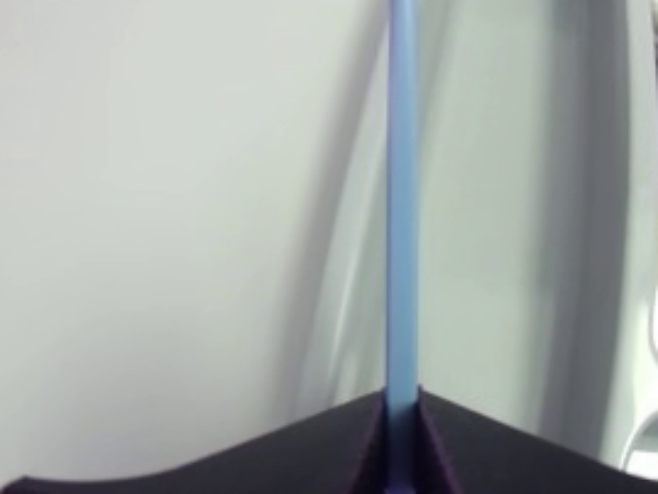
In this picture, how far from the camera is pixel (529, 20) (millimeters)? 234
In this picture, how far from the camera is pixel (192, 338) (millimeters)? 206
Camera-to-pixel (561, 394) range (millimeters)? 171
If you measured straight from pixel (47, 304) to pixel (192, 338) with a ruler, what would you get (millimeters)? 76
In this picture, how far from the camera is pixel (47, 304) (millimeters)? 225
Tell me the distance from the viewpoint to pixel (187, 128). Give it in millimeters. 245
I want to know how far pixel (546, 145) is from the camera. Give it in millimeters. 209
